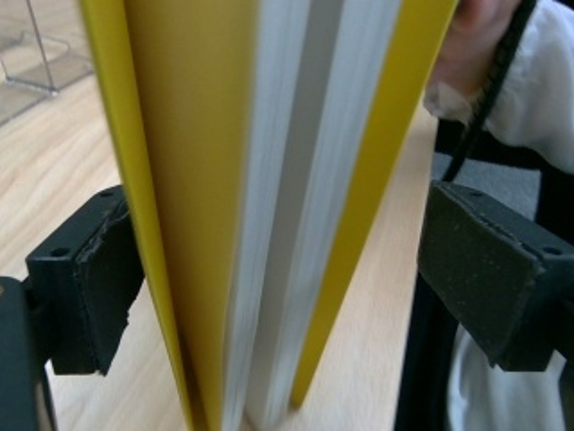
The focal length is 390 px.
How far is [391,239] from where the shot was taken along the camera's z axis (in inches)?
10.04

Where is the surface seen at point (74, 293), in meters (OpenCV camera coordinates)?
(-0.038, 0.014, 0.066)

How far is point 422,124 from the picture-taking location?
0.369 metres

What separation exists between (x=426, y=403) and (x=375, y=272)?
0.264 feet

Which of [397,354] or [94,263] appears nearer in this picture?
[94,263]

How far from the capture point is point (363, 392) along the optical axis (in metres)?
0.181

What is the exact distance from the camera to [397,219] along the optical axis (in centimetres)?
26.9

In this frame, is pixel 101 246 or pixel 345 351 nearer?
pixel 101 246

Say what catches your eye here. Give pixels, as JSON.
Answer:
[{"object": "book", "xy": [257, 205]}]

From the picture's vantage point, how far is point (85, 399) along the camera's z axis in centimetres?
15.9

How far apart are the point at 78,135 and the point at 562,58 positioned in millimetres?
347

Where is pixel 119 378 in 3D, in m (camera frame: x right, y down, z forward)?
(-0.075, 0.072, 0.168)

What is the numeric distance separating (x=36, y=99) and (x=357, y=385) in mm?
319

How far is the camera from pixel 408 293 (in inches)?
8.88

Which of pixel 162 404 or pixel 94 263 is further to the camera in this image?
pixel 162 404

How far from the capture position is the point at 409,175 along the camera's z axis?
30.8cm

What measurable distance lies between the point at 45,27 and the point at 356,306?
0.443m

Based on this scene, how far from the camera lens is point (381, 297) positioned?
0.726ft
